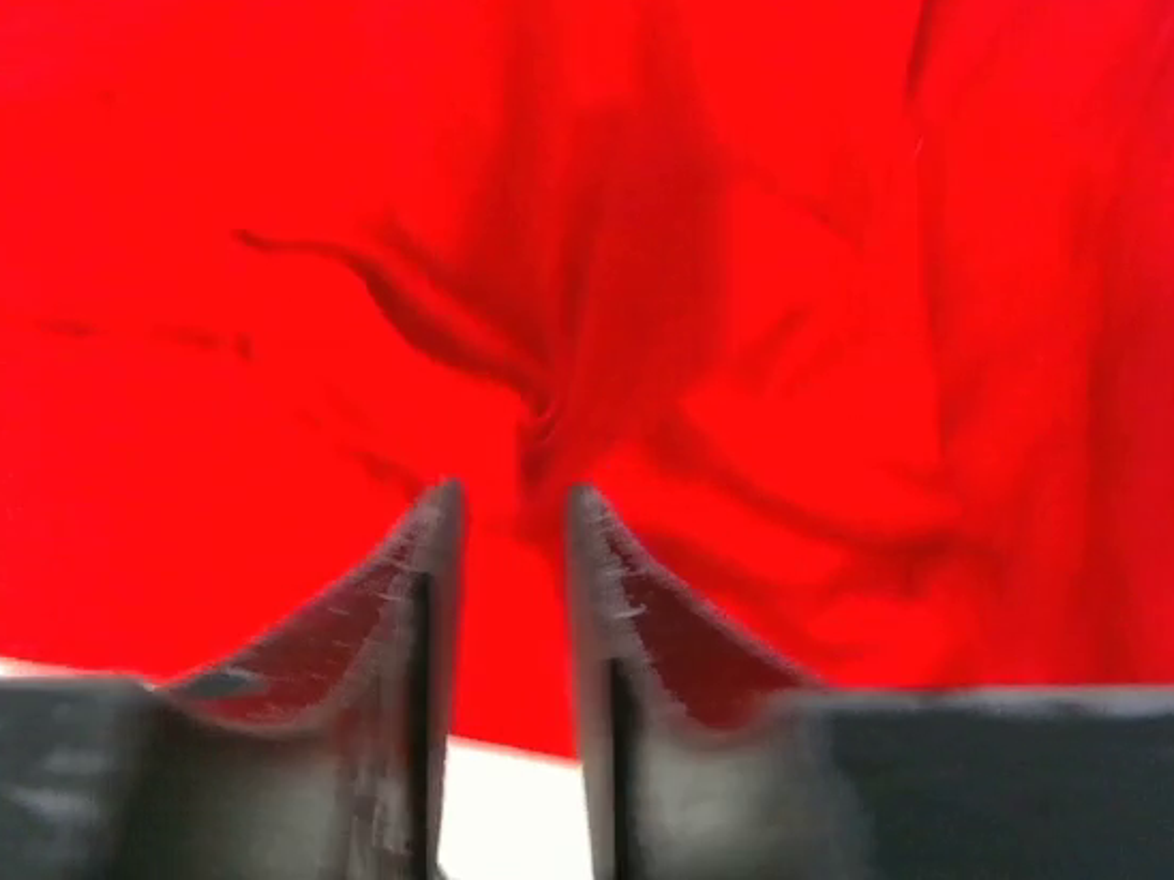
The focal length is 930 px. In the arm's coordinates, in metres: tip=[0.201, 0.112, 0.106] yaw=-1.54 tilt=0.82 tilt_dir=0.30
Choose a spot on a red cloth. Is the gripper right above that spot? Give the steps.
Red cloth: at (226, 189)
Spot straight below the gripper: (621, 422)
Gap right in the picture ≈ -0.112 m
Gap up in the picture ≈ 0.061 m
Picture right, in the arm's axes = (cos(yaw), sin(yaw)) = (cos(-1.54), sin(-1.54)) = (0.031, -1.000)
Picture up, in the arm's axes = (-sin(yaw), cos(yaw)) = (1.000, 0.031)
Move = gap right × picture right + gap up × picture up = -0.112 × (0.031, -1.000) + 0.061 × (1.000, 0.031) = (0.058, 0.114) m
Target = tip + move = (0.201, 0.112) + (0.058, 0.114) = (0.259, 0.226) m
Length of the move = √(0.058² + 0.114²) = 0.128 m
Lined up (within 0.02 m)? 0.128 ≥ 0.02, so no
